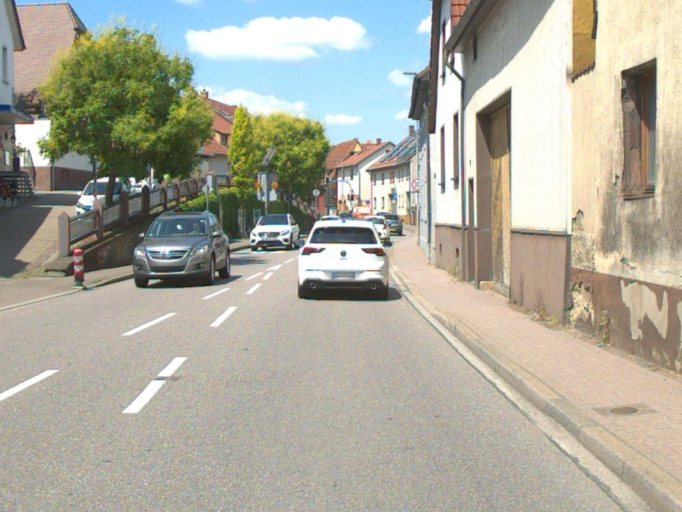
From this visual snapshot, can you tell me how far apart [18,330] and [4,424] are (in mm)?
6880

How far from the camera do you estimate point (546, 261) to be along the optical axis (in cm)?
1373

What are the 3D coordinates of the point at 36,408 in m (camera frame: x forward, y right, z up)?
(8.19, -2.47, -1.18)

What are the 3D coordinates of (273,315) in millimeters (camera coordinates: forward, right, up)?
(15781, -1054, -894)

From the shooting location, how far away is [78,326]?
570 inches

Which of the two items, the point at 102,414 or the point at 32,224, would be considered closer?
the point at 102,414

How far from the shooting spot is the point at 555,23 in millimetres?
12973

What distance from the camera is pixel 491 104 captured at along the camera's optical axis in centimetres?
1878

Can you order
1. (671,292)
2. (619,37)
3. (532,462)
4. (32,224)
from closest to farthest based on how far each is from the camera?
(532,462), (671,292), (619,37), (32,224)

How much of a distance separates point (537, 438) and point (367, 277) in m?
11.2

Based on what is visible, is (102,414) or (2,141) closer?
(102,414)

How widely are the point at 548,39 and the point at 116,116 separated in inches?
789

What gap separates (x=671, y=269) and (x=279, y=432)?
3.84m

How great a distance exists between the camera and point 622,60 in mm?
10027

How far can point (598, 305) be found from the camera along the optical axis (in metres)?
11.1

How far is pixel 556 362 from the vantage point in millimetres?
9922

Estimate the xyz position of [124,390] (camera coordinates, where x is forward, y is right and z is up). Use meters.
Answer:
(8.90, -1.91, -1.13)

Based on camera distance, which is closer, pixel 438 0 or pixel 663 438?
pixel 663 438

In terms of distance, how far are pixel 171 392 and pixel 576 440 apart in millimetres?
3601

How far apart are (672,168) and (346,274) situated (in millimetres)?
9976

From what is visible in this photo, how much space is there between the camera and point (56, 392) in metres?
8.74

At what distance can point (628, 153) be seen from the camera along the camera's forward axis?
9.99 meters

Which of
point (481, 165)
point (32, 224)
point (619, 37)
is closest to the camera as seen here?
point (619, 37)
